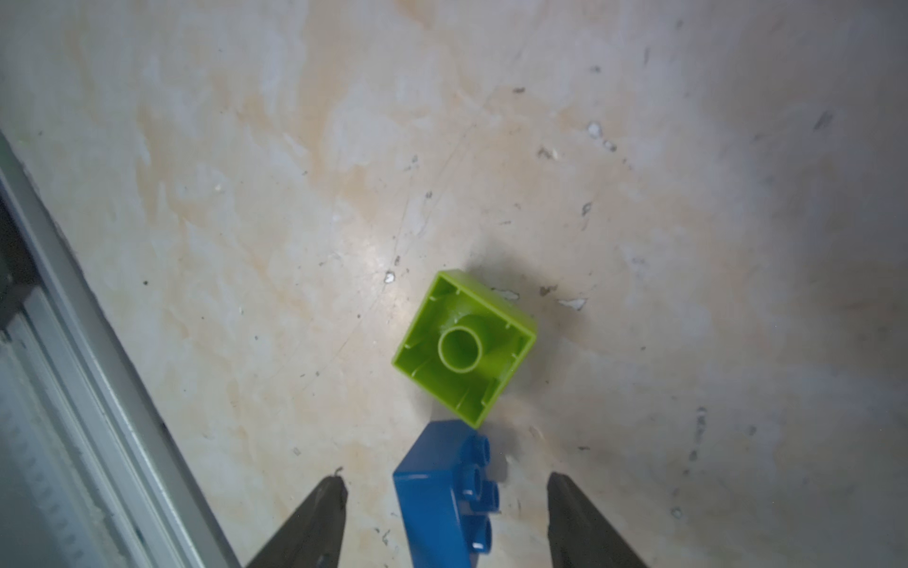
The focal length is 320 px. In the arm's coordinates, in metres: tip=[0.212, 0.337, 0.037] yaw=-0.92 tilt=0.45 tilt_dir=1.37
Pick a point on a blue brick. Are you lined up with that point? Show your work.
Blue brick: pixel (444, 496)
Where the gripper would land: (449, 484)
Gap right in the image ≈ 0.001 m
Gap up in the image ≈ 0.001 m
Image right, in the arm's axes = (cos(yaw), sin(yaw)) = (cos(-0.92), sin(-0.92)) = (0.606, -0.796)
Image up, in the arm's axes = (-sin(yaw), cos(yaw)) = (0.796, 0.606)
Move = gap right × image right + gap up × image up = 0.001 × (0.606, -0.796) + 0.001 × (0.796, 0.606) = (0.001, 0.000) m
New position = tip + move = (0.212, 0.337) + (0.001, 0.000) = (0.213, 0.337) m
Distance to move = √(0.001² + 0.000²) = 0.001 m
Lined up (within 0.02 m)? 0.001 < 0.02, so yes
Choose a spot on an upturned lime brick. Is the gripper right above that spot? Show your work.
Upturned lime brick: pixel (465, 347)
Where the gripper would land: (449, 484)
Gap right in the image ≈ 0.001 m
Gap up in the image ≈ 0.036 m
Image right, in the arm's axes = (cos(yaw), sin(yaw)) = (cos(-0.92), sin(-0.92)) = (0.606, -0.796)
Image up, in the arm's axes = (-sin(yaw), cos(yaw)) = (0.796, 0.606)
Move = gap right × image right + gap up × image up = 0.001 × (0.606, -0.796) + 0.036 × (0.796, 0.606) = (0.029, 0.021) m
New position = tip + move = (0.212, 0.337) + (0.029, 0.021) = (0.241, 0.358) m
Distance to move = √(0.029² + 0.021²) = 0.036 m
Lined up (within 0.02 m)? 0.036 ≥ 0.02, so no
